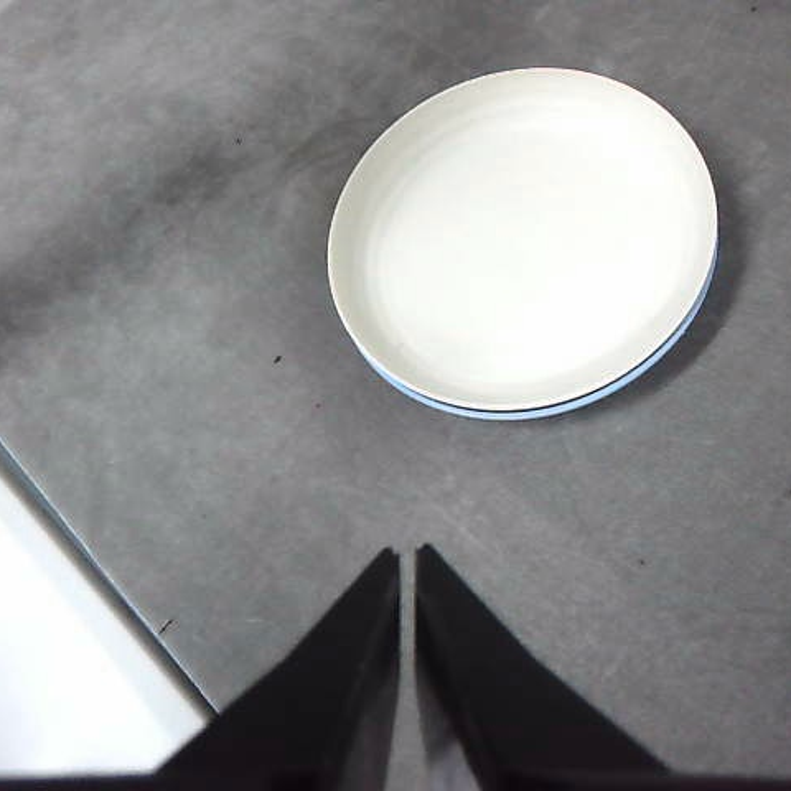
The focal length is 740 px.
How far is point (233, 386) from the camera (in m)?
0.442
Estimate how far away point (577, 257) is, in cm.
40.2
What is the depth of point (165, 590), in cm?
40.0
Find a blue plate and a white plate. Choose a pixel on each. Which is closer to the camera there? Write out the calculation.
Blue plate: at (638, 371), depth ≈ 35.6 cm
White plate: at (526, 236), depth ≈ 41.7 cm
Compare the depths: 35.6 < 41.7
Closer to the camera: blue plate
